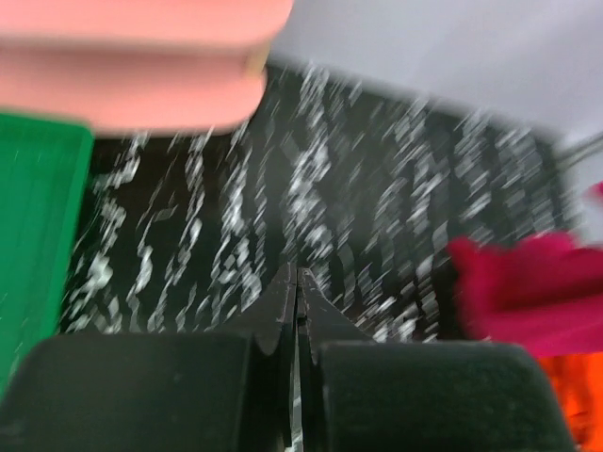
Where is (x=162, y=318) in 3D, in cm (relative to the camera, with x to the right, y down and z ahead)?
(-18.0, 11.4, 46.9)

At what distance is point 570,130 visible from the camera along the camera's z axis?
0.800 meters

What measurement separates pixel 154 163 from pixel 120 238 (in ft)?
0.396

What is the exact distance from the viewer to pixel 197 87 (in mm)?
558

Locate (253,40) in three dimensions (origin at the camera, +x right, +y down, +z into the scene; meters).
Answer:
(-0.055, -0.213, 0.412)

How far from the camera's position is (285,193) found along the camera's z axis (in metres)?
0.579

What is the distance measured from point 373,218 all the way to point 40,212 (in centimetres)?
47.6

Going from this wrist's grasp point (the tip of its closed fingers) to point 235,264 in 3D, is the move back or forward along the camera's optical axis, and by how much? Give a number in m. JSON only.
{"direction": "forward", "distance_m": 0.371}

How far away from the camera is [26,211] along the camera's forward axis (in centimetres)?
45.6

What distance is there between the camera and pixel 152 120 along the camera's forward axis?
521 mm

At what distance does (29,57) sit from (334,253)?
0.503 metres

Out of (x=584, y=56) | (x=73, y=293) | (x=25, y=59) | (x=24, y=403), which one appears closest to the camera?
(x=24, y=403)

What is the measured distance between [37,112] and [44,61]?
3.13 inches

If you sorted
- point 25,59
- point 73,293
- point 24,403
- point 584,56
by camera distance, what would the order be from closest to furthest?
1. point 24,403
2. point 73,293
3. point 25,59
4. point 584,56

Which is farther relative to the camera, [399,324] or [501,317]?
[399,324]

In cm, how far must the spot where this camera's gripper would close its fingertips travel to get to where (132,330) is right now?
38.5

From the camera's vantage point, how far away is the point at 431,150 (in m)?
0.706

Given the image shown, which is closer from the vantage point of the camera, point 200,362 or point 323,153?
point 200,362

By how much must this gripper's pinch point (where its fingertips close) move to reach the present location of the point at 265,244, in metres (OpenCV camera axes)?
(-0.054, 0.003, 0.393)

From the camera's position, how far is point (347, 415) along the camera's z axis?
0.031 meters

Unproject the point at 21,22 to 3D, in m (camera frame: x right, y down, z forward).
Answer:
(-0.257, -0.189, 0.332)

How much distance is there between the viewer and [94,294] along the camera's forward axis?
454 mm

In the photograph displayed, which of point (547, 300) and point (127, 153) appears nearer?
point (547, 300)

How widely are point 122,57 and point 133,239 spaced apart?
27.2cm

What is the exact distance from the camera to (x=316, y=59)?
2.108ft

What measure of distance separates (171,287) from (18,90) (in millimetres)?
324

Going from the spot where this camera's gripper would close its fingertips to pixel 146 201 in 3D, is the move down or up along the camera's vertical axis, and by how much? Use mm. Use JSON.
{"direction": "up", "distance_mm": 58}
